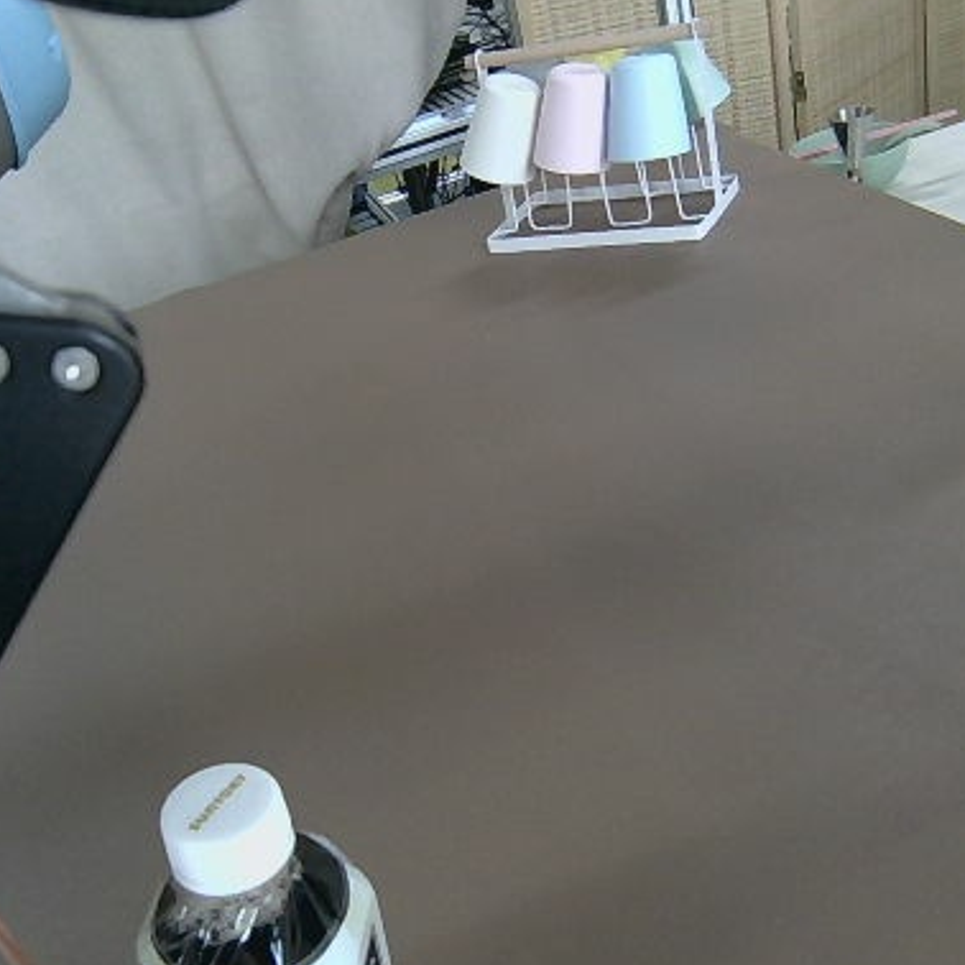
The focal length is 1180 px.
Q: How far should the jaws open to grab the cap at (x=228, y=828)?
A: 1.2 in
